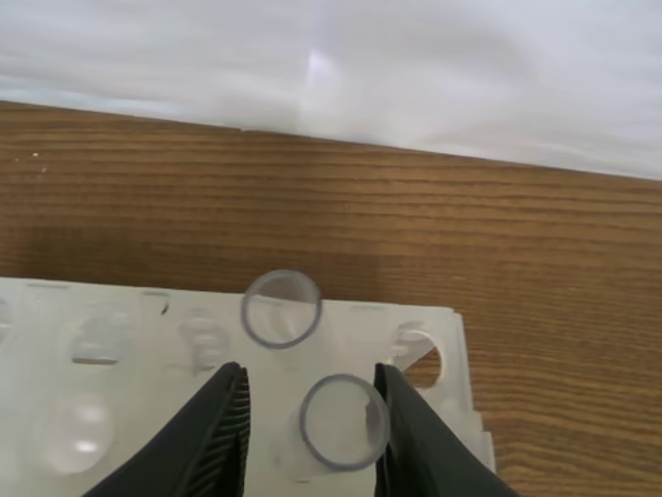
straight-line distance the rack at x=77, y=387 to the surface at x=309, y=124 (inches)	8.1
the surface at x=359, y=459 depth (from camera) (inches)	3.1
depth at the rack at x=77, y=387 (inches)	4.6
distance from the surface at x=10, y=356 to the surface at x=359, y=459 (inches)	3.9
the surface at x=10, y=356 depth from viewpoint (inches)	4.6
